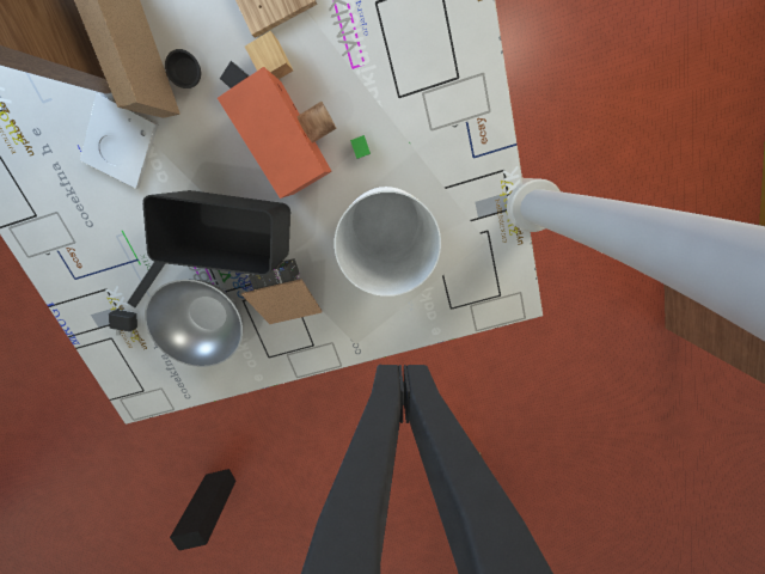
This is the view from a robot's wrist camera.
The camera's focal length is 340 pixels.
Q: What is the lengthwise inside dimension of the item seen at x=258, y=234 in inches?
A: Roughly 7.2 inches.
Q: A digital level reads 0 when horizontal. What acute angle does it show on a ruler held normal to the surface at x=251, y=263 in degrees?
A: Roughly 0 degrees.
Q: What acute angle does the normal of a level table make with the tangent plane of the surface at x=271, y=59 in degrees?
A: Roughly 90 degrees.
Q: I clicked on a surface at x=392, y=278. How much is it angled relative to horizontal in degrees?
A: Roughly 89 degrees.
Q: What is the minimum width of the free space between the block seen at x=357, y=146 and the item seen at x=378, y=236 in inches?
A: Roughly 2.2 inches.
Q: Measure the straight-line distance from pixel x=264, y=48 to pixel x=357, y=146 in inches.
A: Roughly 7.3 inches.
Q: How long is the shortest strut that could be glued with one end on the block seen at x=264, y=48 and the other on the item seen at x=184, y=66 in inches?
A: Roughly 3.3 inches.
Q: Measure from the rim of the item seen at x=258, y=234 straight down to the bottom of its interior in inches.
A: Roughly 4.1 inches.
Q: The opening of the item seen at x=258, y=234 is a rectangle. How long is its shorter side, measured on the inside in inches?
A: Roughly 3.8 inches.
